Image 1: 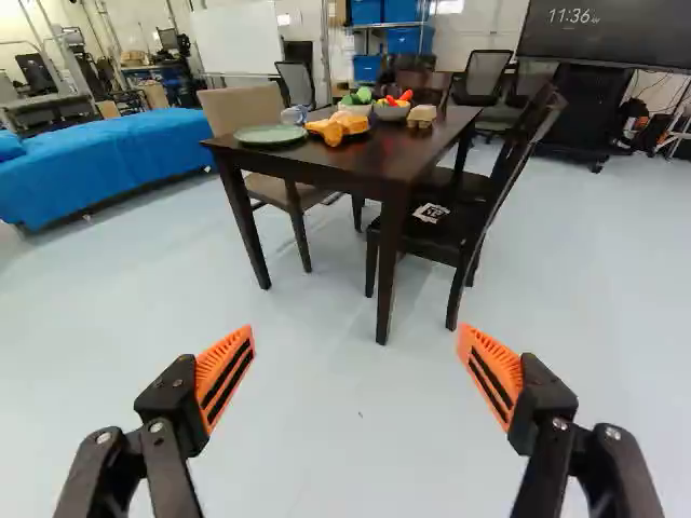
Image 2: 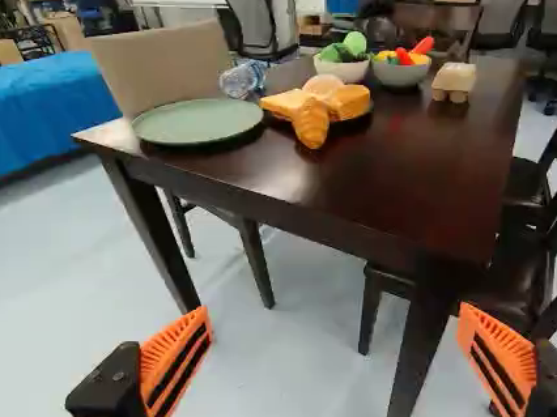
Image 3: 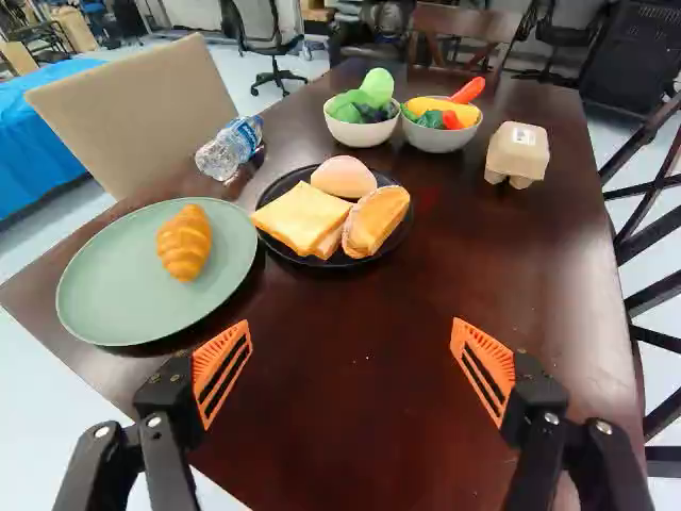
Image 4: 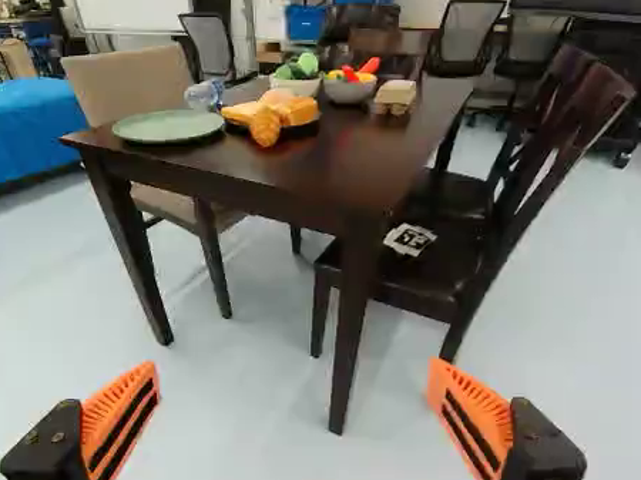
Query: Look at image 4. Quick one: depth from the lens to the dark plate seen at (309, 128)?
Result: Maybe 0.9 meters.
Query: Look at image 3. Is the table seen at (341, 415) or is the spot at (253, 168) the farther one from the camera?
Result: The spot at (253, 168).
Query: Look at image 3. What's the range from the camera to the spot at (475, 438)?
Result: It's 0.2 meters away.
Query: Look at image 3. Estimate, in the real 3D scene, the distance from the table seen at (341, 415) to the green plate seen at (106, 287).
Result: Looks like 0.3 meters.
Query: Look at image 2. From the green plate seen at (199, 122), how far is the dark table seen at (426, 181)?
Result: Roughly 0.5 meters in a straight line.
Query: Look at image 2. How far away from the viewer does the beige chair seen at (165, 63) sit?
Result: Somewhere near 1.2 meters.
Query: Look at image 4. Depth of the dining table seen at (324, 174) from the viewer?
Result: 0.6 meters, roughly.
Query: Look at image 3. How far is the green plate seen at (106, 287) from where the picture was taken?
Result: About 0.3 meters.
